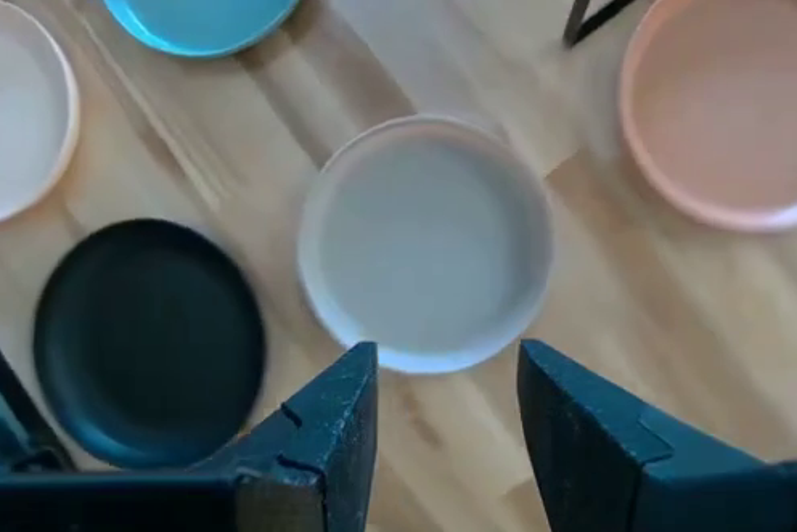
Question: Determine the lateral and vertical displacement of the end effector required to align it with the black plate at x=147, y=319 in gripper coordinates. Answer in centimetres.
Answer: left: 21.9 / down: 12.8

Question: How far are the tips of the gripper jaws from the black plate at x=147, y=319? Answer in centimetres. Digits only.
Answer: 38.3

